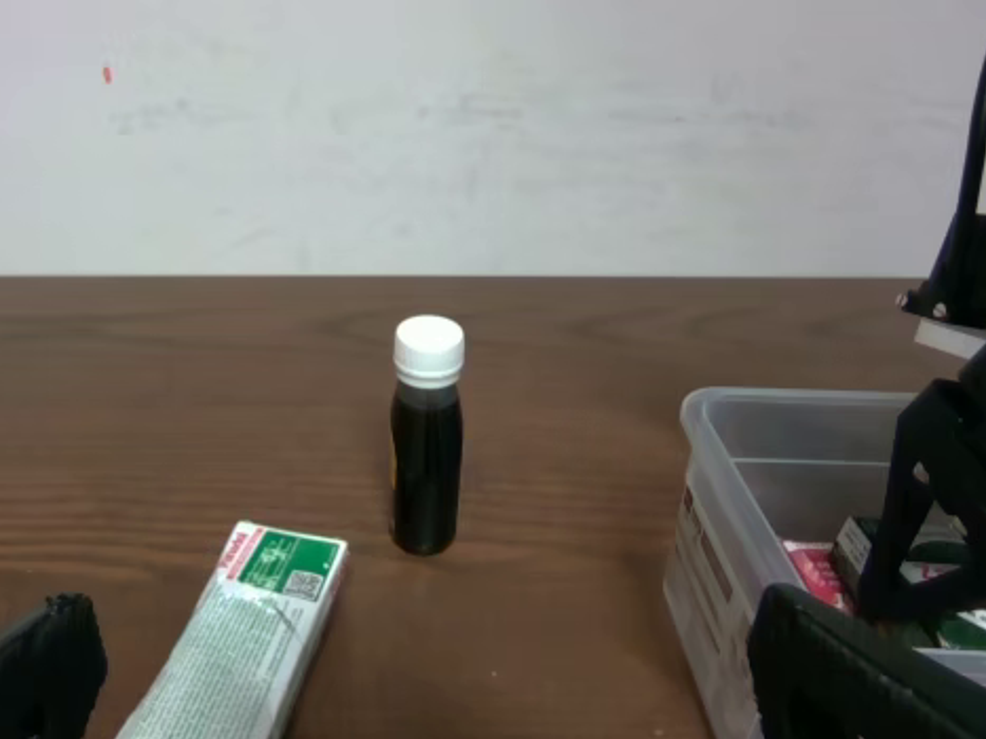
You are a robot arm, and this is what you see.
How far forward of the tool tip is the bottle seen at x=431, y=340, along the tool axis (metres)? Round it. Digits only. 0.19
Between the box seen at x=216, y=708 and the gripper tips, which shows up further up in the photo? The gripper tips
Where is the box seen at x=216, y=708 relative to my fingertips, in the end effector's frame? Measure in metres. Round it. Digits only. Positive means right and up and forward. [-0.07, -0.13, 0.09]
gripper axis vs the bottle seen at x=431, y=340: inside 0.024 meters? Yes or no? No
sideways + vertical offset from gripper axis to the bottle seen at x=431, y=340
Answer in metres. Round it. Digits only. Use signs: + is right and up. [0.01, -0.04]
